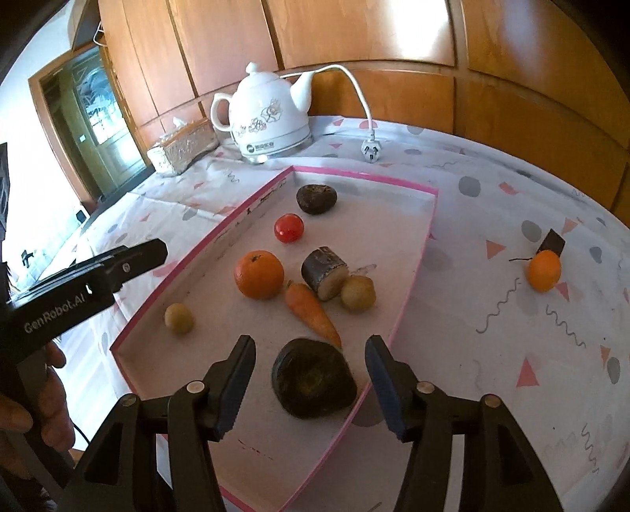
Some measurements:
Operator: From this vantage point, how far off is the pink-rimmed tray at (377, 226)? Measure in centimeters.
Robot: Somewhere near 22.9 cm.
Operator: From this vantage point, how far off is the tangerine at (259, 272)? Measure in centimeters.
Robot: Somewhere near 17.5 cm.
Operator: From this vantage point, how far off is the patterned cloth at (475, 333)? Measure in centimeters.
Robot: Somewhere near 14.8 cm.
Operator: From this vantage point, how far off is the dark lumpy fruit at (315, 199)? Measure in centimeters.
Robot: Somewhere near 24.5 cm.
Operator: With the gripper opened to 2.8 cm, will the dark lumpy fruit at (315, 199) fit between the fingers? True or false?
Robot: False.
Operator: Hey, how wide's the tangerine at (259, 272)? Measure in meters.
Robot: 0.039 m, roughly.
